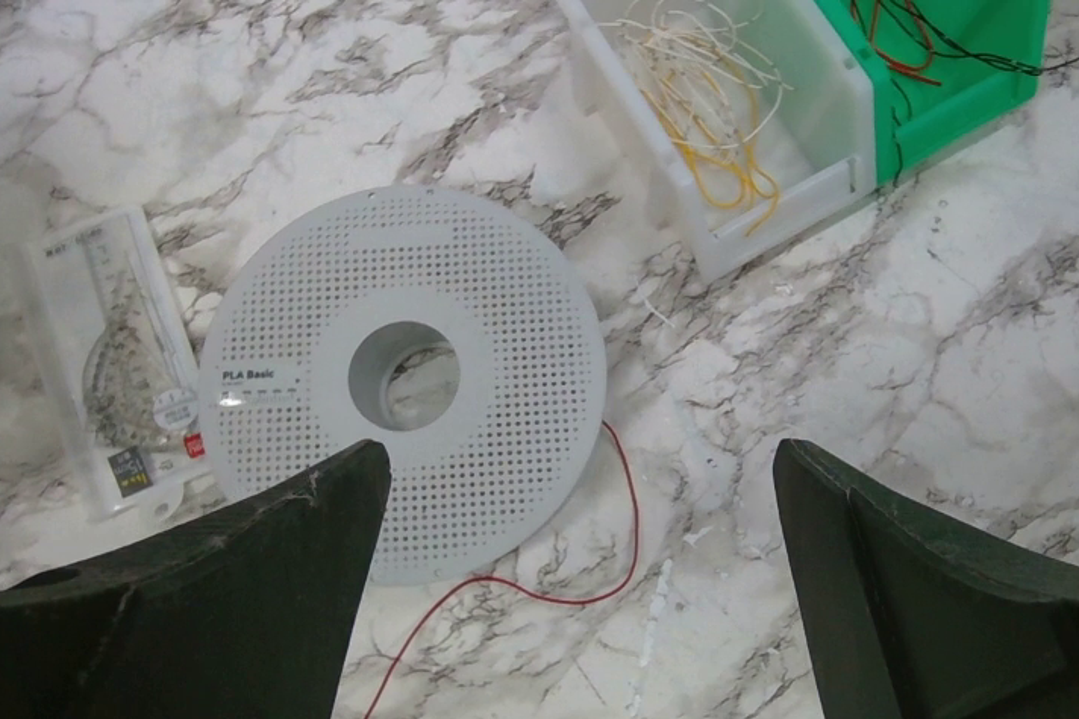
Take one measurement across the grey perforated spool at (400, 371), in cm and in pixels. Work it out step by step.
True size ≈ 19.7 cm
Endpoints: (238, 279), (579, 474)
Size in the image = √((579 - 238)² + (474 - 279)²) = 393 px
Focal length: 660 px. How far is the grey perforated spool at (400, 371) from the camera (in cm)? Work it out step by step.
Distance = focal length × true size / size in the image = 660 × 19.7 / 393 = 33.1 cm
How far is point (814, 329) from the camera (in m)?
0.401
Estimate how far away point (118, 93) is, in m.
0.413
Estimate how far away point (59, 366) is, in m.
0.377
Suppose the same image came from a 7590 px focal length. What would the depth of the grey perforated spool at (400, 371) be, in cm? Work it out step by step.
Distance = focal length × true size / size in the image = 7590 × 19.7 / 393 = 380.5 cm
